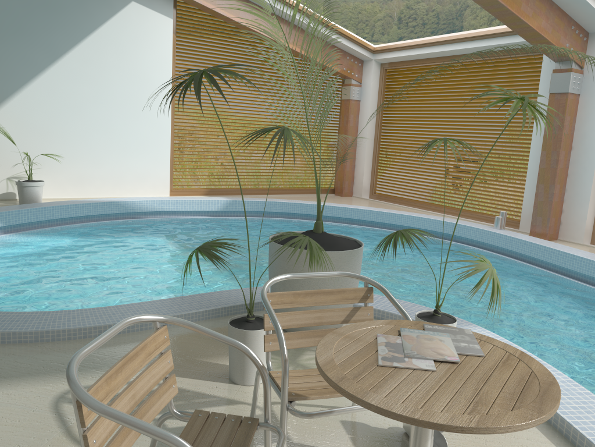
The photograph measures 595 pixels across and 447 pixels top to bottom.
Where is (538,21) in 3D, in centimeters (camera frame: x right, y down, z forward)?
(317, -265, 677)

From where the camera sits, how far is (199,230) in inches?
327

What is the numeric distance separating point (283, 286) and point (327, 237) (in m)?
0.44

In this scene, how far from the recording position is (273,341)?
2.26 meters

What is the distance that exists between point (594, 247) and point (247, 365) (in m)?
6.61

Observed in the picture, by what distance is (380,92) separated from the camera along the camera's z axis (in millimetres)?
11430

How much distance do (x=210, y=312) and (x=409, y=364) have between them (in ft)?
8.02

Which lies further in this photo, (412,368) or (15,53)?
(15,53)

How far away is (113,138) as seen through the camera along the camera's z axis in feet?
30.1

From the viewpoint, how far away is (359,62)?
1148 centimetres

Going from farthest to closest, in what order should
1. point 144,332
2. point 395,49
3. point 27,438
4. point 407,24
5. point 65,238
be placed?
point 407,24, point 395,49, point 65,238, point 144,332, point 27,438

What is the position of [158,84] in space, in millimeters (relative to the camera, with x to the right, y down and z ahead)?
(-2539, -2549, 9440)

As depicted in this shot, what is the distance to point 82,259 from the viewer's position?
20.1 ft

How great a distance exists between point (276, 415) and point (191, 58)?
896 centimetres

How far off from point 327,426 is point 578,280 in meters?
5.42

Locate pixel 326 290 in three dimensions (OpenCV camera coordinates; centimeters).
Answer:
(13, 31, 237)

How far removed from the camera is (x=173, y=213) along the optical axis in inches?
367

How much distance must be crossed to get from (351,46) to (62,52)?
562cm

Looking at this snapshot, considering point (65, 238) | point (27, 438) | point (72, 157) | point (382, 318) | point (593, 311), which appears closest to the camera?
point (27, 438)

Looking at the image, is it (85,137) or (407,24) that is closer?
(85,137)

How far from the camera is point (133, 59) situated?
9.12 metres

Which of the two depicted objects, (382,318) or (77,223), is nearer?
(382,318)

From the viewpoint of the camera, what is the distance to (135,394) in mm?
1589
